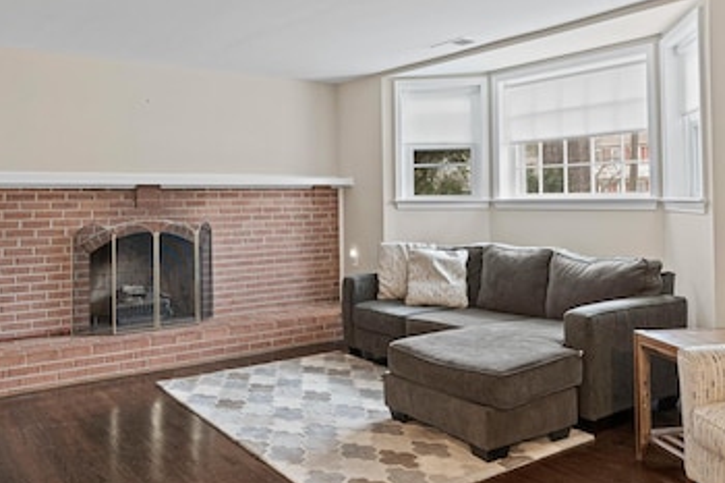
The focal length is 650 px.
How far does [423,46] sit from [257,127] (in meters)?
1.74

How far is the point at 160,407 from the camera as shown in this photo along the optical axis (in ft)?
12.7

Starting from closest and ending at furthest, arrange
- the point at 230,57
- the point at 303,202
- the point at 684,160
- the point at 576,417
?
1. the point at 576,417
2. the point at 684,160
3. the point at 230,57
4. the point at 303,202

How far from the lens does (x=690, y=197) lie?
3998 mm

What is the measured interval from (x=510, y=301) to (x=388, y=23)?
202 cm

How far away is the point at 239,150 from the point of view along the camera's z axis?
558 centimetres

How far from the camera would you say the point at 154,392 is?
415 centimetres

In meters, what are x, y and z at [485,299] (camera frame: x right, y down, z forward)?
(0.88, 0.41, 4.65)

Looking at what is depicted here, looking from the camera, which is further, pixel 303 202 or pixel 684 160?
pixel 303 202

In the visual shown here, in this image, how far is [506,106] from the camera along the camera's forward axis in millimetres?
5380

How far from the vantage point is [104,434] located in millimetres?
3435

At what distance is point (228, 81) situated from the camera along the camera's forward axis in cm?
551

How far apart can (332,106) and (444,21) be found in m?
2.23

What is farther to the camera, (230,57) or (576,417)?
(230,57)

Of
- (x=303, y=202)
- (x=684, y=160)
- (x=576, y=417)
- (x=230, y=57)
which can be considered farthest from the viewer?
(x=303, y=202)

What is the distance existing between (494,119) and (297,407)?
295 centimetres

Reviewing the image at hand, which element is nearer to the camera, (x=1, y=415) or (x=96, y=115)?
(x=1, y=415)

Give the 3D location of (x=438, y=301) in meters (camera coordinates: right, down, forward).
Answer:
(0.54, 0.43, 4.67)

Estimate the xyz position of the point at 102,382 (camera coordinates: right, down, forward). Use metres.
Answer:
(-1.76, 0.95, 4.39)

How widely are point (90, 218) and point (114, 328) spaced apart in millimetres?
839

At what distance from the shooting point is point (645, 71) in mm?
4492

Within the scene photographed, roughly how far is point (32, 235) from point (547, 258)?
364cm

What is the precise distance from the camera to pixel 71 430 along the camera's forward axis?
350 centimetres
